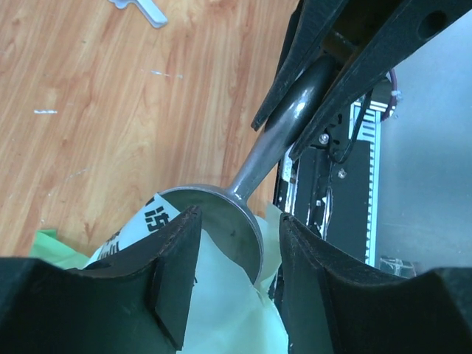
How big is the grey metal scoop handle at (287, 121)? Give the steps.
Actual span ≈ 8.7 cm
Edge pixels: (234, 195), (332, 59)
Span in pixels = sqrt((332 - 234)^2 + (195 - 59)^2) = 168 px
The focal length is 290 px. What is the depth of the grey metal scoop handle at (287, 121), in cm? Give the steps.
Depth = focal length * actual span / span in pixels = 290 * 8.7 / 168 = 15.0 cm
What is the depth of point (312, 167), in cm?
37.4
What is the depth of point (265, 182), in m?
0.36
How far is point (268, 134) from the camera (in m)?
0.15
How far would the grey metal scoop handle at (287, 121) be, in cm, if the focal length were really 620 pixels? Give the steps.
Depth = focal length * actual span / span in pixels = 620 * 8.7 / 168 = 32.1 cm
